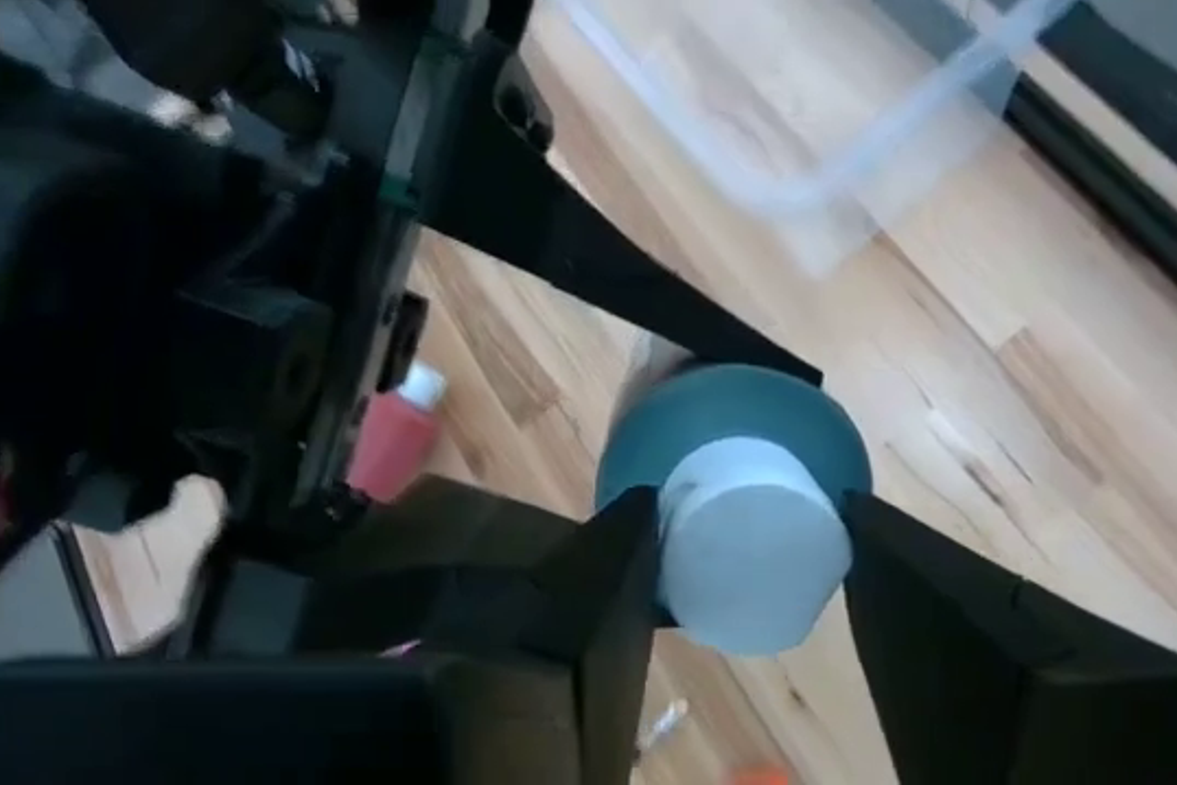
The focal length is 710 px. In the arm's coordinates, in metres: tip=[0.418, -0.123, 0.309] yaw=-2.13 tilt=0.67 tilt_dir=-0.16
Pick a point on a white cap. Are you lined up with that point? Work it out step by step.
White cap: at (736, 523)
Spot straight below the gripper: (754, 516)
Offset right in the picture ≈ 0.001 m
Offset up in the picture ≈ -0.001 m
Picture right, in the arm's axes = (cos(yaw), sin(yaw)) = (cos(-2.13), sin(-2.13)) = (-0.531, -0.848)
Picture up, in the arm's axes = (-sin(yaw), cos(yaw)) = (0.848, -0.531)
Move = offset right × picture right + offset up × picture up = 0.001 × (-0.531, -0.848) + (-0.001) × (0.848, -0.531) = (-0.001, 0.000) m
Target = tip + move = (0.418, -0.123) + (-0.001, 0.000) = (0.417, -0.123) m
Distance to move = √((-0.001)² + 0.000²) = 0.001 m
Lined up (within 0.02 m)? 0.001 < 0.02, so yes
